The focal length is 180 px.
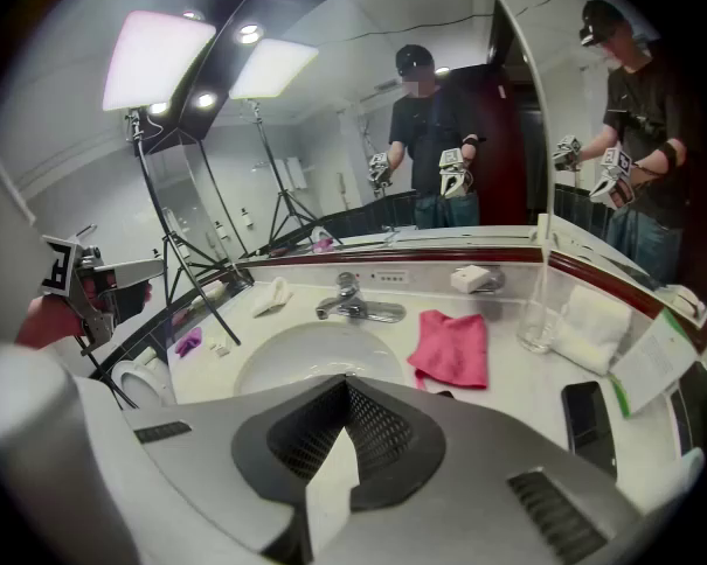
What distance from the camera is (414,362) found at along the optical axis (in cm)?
27.7

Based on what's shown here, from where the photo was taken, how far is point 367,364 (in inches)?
13.58

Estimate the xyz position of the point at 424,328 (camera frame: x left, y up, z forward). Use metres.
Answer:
(-0.148, -0.096, 0.347)

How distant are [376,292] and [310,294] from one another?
25.4 cm

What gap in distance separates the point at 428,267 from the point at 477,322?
0.172m

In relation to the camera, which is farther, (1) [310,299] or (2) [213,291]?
(2) [213,291]

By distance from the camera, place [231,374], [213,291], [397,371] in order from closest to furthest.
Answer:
[397,371]
[231,374]
[213,291]

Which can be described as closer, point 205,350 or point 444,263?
point 444,263

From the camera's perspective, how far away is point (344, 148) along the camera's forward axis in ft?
5.322

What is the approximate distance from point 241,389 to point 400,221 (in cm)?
257.3

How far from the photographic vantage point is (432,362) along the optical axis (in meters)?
0.271

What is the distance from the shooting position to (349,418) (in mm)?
94

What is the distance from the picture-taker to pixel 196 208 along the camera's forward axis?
104.5 centimetres

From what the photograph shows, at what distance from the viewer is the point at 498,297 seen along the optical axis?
36.0 cm

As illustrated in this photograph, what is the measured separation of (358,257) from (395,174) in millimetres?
2169

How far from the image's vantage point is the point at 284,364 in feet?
1.559

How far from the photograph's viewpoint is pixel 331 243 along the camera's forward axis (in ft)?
3.856

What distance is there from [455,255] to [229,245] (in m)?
1.628

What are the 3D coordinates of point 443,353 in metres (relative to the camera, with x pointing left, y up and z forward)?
(-0.160, -0.124, 0.281)

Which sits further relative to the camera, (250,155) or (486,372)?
(250,155)

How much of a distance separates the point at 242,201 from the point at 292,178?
63.9 cm

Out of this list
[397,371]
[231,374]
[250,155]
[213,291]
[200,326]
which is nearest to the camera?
[397,371]

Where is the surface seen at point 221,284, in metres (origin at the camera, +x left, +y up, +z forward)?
(0.870, -0.009, 0.998)
